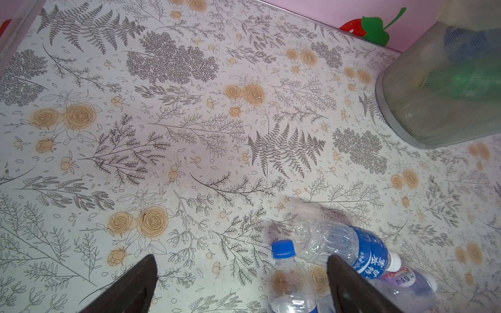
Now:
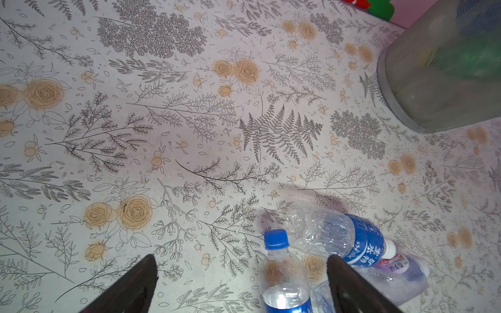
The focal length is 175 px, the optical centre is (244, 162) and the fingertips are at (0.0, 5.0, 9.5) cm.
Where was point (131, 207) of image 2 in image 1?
[150, 217]
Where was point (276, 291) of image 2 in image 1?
[284, 300]
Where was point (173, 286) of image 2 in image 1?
[186, 292]
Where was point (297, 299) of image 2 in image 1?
[303, 306]
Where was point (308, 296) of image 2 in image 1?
[315, 306]
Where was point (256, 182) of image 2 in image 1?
[263, 195]
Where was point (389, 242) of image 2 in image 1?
[394, 255]
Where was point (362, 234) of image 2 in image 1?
[366, 245]
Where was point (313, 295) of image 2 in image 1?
[321, 307]
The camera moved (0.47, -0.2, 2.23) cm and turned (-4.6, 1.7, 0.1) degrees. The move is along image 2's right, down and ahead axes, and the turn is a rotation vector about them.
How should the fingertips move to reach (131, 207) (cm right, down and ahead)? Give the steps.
In image 1: (150, 217)
Lens distortion: small
With the camera's turn undone = (150, 217) rotated by (4.6, -1.7, -0.1) degrees = (145, 203)
Parallax in x = 145 − 131 = 14 px
Pixels from centre = 145 − 244 = -99 px
Depth = (focal length × move right − pixels from centre × move ahead) / parallax = (175 × 0.47 − (-99) × 2.23) / 14 = (82.25 − (-220.77)) / 14 = 303.02 / 14 = 21.6 cm
Right of the camera ≈ -13.9 cm
Down from the camera ≈ 5.2 cm
From the fingertips = (right, down, depth) − fingertips = (-13.9, 5.2, 21.6) − (0.0, 5.0, 9.5) = (-13.9, 0.2, 12.1) cm
Between the fingers? no
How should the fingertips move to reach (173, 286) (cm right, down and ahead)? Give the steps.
In image 1: (186, 292)
Lens distortion: small, but non-square pixels can throw off triangulation
Depth ≈ 21.6 cm
Right of the camera ≈ -8.8 cm
Down from the camera ≈ 14.3 cm
From the fingertips = (right, down, depth) − fingertips = (-8.8, 14.3, 21.6) − (0.0, 5.0, 9.5) = (-8.8, 9.3, 12.1) cm
Between the fingers? no
